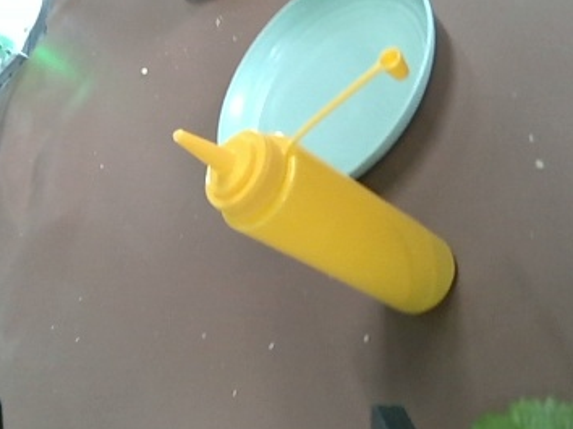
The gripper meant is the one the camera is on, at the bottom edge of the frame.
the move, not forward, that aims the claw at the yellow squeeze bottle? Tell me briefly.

0.029 metres right and 0.047 metres up, roughly.

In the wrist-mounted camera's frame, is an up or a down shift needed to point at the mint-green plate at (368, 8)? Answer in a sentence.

Shift up.

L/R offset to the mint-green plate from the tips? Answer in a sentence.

I'd say 0.116 metres right.

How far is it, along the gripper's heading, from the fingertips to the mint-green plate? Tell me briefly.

0.332 metres from the fingertips.

